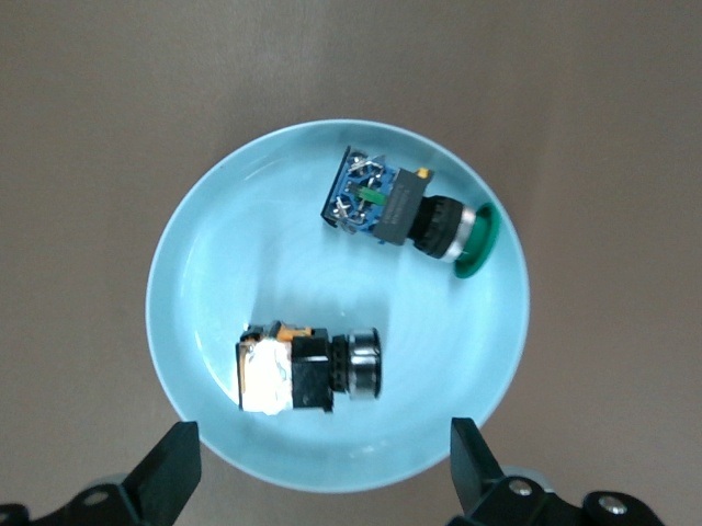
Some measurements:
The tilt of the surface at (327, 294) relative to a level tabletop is 0 deg.
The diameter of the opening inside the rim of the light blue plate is 0.178 m.
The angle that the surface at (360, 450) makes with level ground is 30 deg.
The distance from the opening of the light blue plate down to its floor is 0.019 m.
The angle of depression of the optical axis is 80 deg.
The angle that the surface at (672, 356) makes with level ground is 0 deg.
